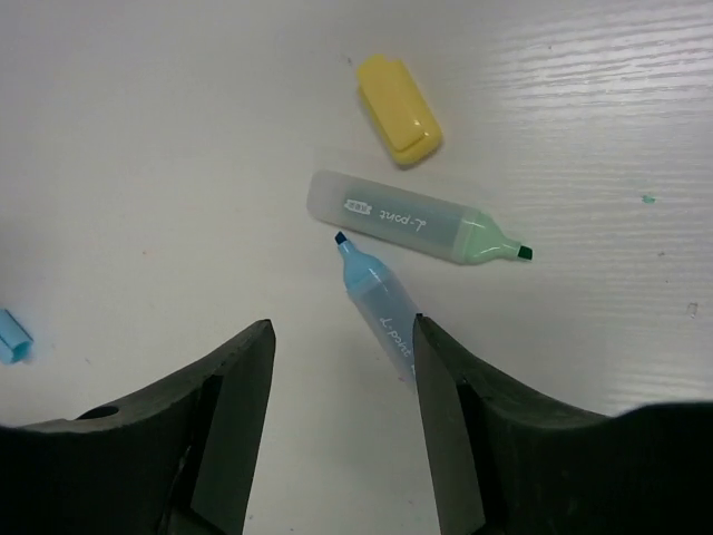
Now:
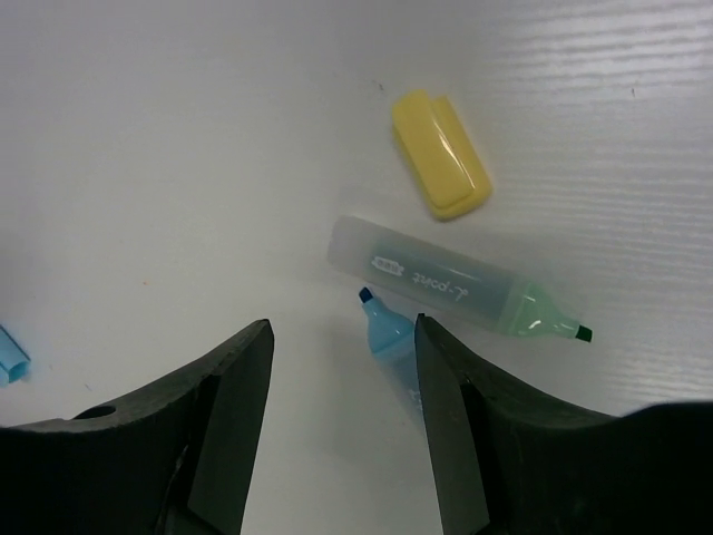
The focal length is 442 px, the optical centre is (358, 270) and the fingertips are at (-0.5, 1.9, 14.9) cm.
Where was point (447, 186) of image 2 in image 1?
[403, 131]
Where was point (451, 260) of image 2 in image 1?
[412, 199]
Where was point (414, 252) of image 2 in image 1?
[380, 194]
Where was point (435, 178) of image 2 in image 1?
[393, 126]
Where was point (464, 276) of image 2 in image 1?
[422, 210]
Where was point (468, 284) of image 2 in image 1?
[426, 216]
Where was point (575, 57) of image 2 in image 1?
[504, 24]
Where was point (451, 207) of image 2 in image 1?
[408, 150]
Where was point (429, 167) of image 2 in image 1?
[388, 116]
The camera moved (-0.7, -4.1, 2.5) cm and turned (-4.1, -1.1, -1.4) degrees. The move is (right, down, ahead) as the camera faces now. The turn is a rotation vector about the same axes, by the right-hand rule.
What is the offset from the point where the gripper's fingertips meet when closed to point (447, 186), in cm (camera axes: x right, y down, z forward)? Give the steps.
In image 1: (403, 131)
Lens distortion: small
Without the rotation = (403, 131) rotated by (4.1, 1.1, 1.4) degrees = (417, 96)
Disparity in y = 96 - 186 = -90 px
Pixels from centre = 96 - 270 = -174 px
Depth = (focal length * move down - pixels from centre * move ahead) / disparity = (442 * (-4.1) - (-174) * 2.5) / (-90) = (-1812.2 - (-435)) / (-90) = -1377.2 / (-90) = 15.3 cm
Right of the camera = (x - centre x) * depth / focal length = (447 - 358) * 15.3 / 442 = 3.1 cm
Down from the camera = (y - centre y) * depth / focal length = (186 - 270) * 15.3 / 442 = -2.9 cm
From the fingertips = (right, down, depth) - fingertips = (3.1, -2.9, 15.3) - (-0.5, 1.9, 14.9) = (3.6, -4.8, 0.4) cm
If I closed now, would that point be between the fingertips? no
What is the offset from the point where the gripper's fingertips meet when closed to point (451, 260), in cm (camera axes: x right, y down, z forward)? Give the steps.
In image 1: (412, 199)
Lens distortion: small
Without the rotation = (412, 199) rotated by (4.1, 1.1, 1.4) degrees = (424, 167)
Disparity in y = 167 - 260 = -93 px
Pixels from centre = 167 - 270 = -103 px
Depth = (focal length * move down - pixels from centre * move ahead) / disparity = (442 * (-4.1) - (-103) * 2.5) / (-93) = (-1812.2 - (-257.5)) / (-93) = -1554.7 / (-93) = 16.7 cm
Right of the camera = (x - centre x) * depth / focal length = (451 - 358) * 16.7 / 442 = 3.5 cm
Down from the camera = (y - centre y) * depth / focal length = (260 - 270) * 16.7 / 442 = -0.4 cm
From the fingertips = (right, down, depth) - fingertips = (3.5, -0.4, 16.7) - (-0.5, 1.9, 14.9) = (4.0, -2.3, 1.8) cm
If I closed now, would that point be between the fingertips? no
